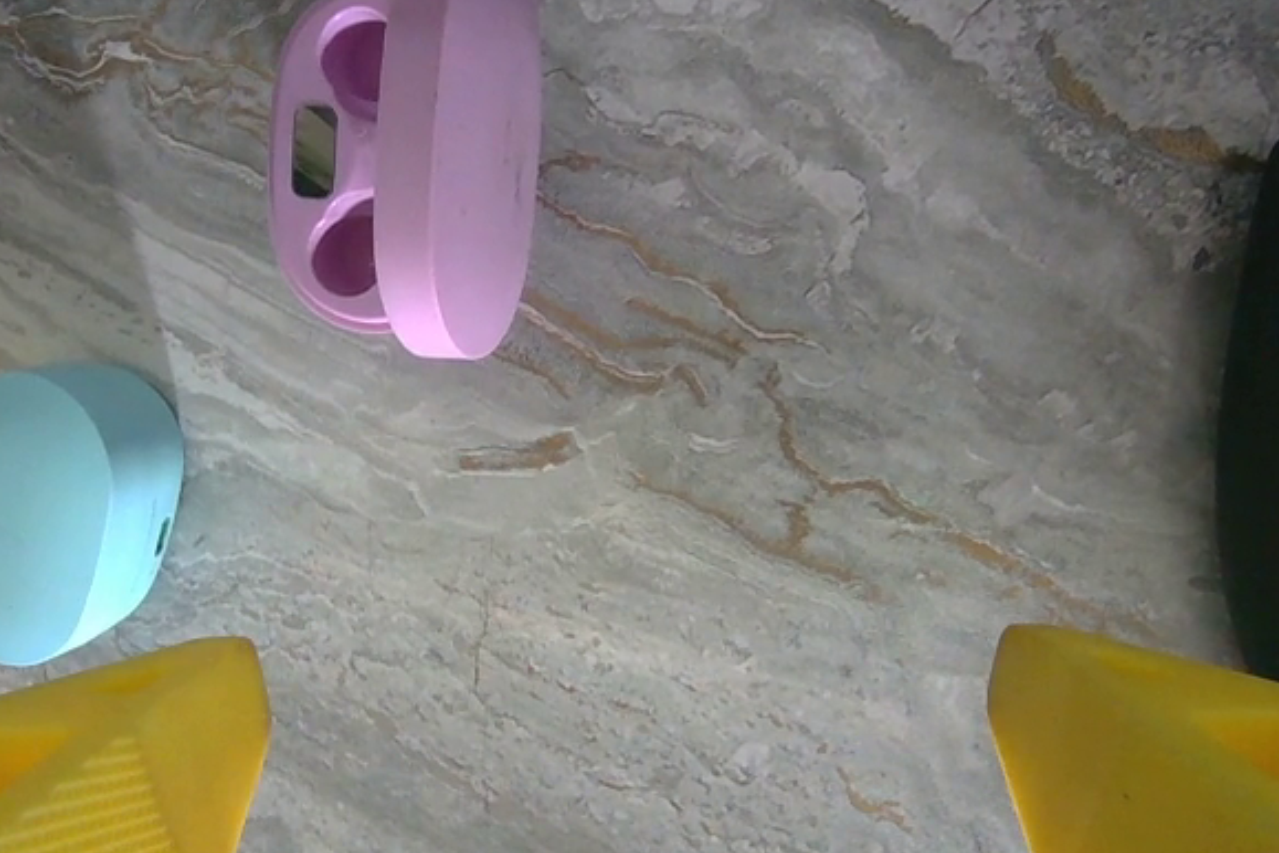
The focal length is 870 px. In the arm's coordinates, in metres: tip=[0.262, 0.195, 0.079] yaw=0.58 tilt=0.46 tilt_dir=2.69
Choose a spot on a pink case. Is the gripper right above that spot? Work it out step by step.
Pink case: at (423, 58)
Spot straight below the gripper: (713, 525)
Error right in the picture ≈ -0.027 m
Error up in the picture ≈ 0.070 m
Picture right, in the arm's axes = (cos(yaw), sin(yaw)) = (cos(0.58), sin(0.58)) = (0.836, 0.548)
Picture up, in the arm's axes = (-sin(yaw), cos(yaw)) = (-0.548, 0.836)
Move = error right · picture right + error up · picture up = -0.027 · (0.836, 0.548) + 0.070 · (-0.548, 0.836) = (-0.061, 0.044) m
Target = tip + move = (0.262, 0.195) + (-0.061, 0.044) = (0.201, 0.239) m
Distance to move = √((-0.061)² + 0.044²) = 0.075 m
Lined up (within 0.02 m)? 0.075 ≥ 0.02, so no
